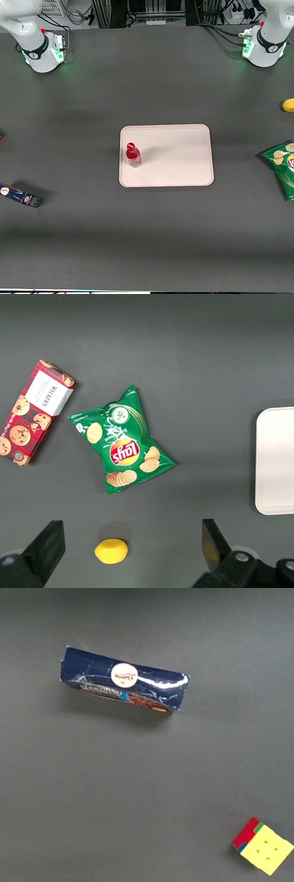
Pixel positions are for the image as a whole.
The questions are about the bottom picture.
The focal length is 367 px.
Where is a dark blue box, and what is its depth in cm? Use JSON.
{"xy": [124, 679], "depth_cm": 44.3}
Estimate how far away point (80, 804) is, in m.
0.60
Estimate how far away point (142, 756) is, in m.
0.58
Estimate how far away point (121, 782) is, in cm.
58.8
